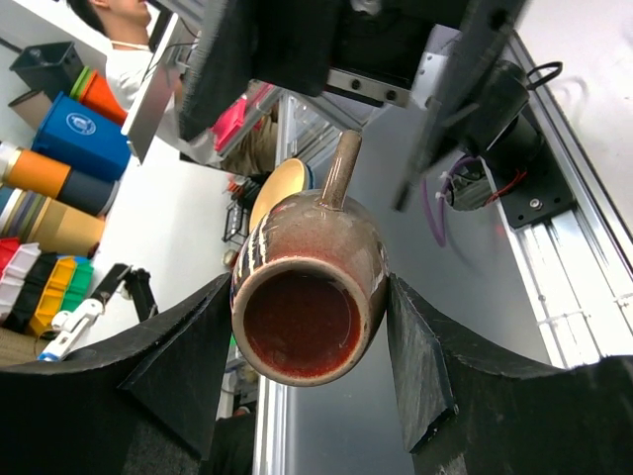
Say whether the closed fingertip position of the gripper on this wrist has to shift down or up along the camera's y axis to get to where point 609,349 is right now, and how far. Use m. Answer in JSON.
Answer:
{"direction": "down", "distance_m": 0.082}

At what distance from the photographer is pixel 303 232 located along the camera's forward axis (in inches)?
4.80

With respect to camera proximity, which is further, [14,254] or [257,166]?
[14,254]

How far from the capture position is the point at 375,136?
0.73m

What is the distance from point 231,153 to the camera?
1557 millimetres

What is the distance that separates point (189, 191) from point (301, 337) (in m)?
2.67

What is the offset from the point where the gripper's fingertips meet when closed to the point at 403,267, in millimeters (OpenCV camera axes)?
(118, 27, 406)

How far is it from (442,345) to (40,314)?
82.29 inches

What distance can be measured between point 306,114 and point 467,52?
2.861 ft

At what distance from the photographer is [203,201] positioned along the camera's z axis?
8.701 feet

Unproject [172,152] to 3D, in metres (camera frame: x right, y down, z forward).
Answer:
(-1.032, -0.563, 2.635)

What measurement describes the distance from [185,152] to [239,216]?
3.132 feet

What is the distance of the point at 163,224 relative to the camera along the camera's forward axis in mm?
2399

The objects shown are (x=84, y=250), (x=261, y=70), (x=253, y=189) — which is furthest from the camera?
(x=253, y=189)

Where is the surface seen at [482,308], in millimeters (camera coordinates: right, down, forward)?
(180, 82, 441)

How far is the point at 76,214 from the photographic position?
2.10 meters

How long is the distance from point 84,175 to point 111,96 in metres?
0.61

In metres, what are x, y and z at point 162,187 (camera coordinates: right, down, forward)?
(-1.039, -0.310, 2.491)

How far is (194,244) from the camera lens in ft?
8.15

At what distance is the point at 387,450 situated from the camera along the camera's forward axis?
1.527 ft

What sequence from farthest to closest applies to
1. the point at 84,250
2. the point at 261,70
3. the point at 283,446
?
1. the point at 84,250
2. the point at 283,446
3. the point at 261,70

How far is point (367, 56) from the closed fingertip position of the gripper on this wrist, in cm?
13.0

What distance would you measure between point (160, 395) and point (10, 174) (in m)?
2.54

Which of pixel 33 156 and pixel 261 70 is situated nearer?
pixel 261 70

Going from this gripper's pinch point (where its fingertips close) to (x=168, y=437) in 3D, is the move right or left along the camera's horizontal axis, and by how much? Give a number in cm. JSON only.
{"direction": "left", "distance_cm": 2.8}

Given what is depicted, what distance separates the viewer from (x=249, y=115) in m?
1.28

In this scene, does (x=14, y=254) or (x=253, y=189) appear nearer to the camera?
(x=14, y=254)
